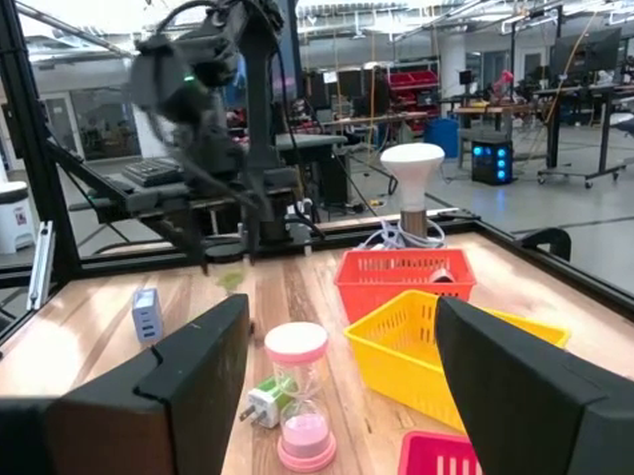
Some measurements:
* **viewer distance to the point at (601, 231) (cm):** 285
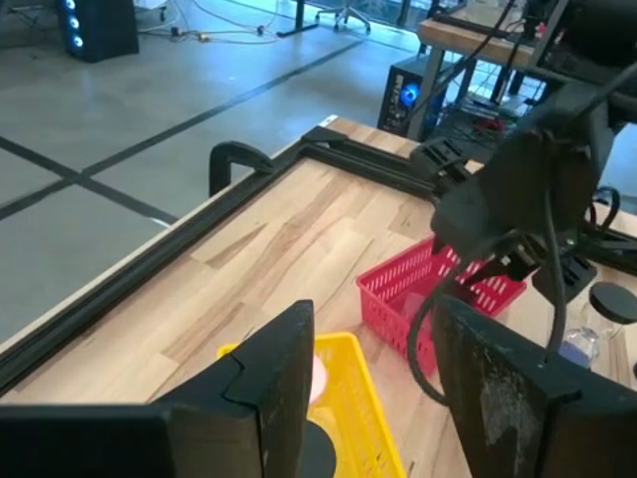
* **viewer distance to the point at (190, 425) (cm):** 4
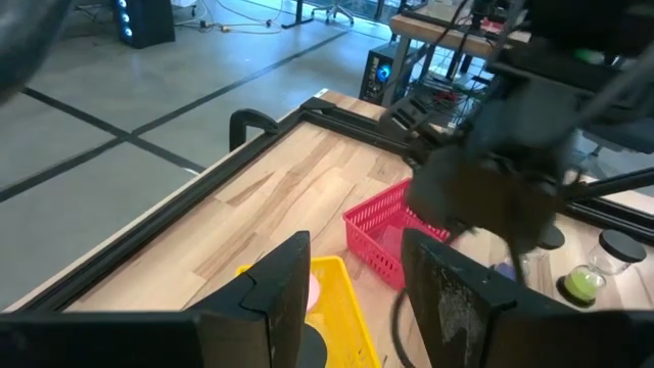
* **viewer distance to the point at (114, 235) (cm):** 39
